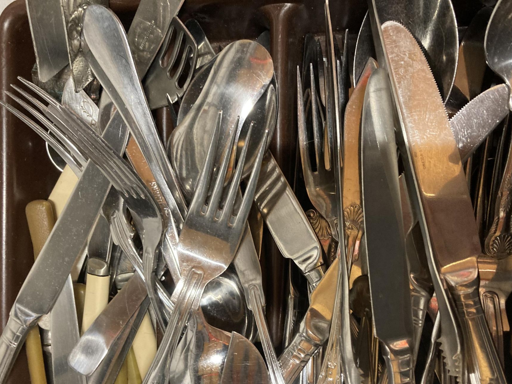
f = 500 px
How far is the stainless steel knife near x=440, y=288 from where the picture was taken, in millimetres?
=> About 190 millimetres.
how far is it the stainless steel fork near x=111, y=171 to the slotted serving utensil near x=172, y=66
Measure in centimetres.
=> About 6.3 centimetres.
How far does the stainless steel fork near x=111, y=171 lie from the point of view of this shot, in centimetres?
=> About 21.5 centimetres.
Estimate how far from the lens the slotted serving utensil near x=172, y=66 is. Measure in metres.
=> About 0.241 metres.
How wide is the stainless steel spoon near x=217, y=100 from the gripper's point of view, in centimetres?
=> About 3.5 centimetres.
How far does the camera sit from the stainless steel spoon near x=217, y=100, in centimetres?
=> About 22.7 centimetres.
